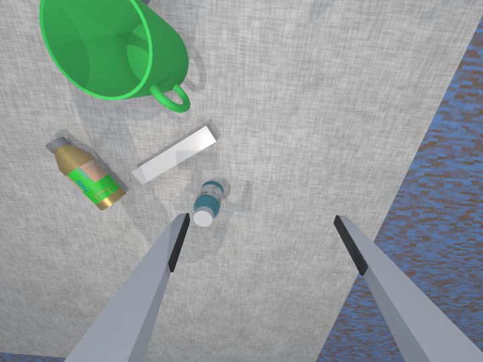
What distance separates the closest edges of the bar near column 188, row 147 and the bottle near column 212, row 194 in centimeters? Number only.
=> 6.0
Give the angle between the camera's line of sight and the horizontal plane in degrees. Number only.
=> 64
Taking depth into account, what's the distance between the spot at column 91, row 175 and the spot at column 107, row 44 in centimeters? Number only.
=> 20.6
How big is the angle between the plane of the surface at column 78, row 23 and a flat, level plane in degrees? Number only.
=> 89
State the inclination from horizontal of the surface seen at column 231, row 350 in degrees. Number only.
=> 0
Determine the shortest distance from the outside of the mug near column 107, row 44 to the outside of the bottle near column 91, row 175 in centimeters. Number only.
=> 15.4
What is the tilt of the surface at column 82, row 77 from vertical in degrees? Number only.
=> 0
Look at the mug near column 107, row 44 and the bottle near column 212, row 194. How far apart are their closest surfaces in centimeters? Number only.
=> 13.5
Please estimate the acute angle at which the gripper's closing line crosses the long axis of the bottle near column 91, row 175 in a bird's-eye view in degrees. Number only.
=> 59
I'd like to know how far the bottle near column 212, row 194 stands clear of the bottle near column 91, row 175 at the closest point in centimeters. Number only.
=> 14.1
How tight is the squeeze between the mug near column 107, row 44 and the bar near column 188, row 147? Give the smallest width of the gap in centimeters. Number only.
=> 4.1
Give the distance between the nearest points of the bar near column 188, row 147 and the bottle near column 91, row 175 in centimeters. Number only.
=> 4.5
